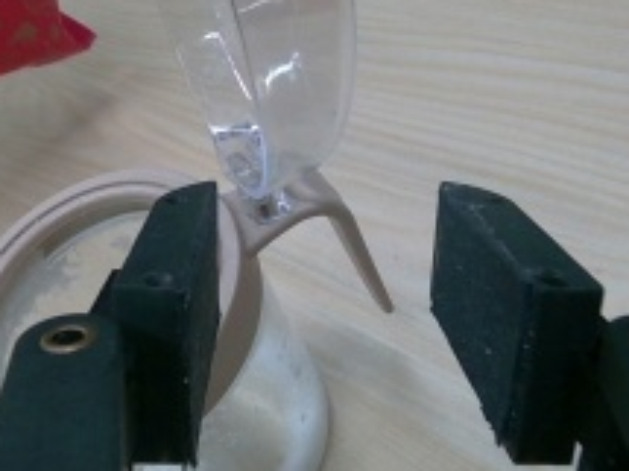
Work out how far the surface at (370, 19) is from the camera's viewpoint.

It's 34.6 cm away.

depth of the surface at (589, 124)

Close to 26.3 cm.

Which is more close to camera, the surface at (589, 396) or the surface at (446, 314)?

That would be the surface at (589, 396).

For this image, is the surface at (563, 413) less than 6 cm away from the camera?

No

